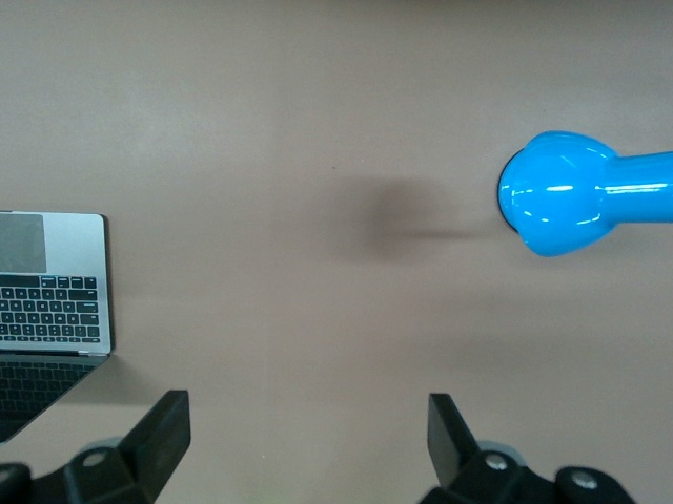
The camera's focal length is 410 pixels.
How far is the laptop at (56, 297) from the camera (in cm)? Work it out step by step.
Real size ≈ 25.5 cm
Edge pixels: (56, 213), (56, 400)
Apparent size = 400 − 213 = 187 px
Distance = focal length × real size / apparent size = 410 × 25.5 / 187 = 55.9 cm
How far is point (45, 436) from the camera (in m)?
0.63
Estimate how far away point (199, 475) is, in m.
0.65
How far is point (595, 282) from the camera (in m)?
0.61
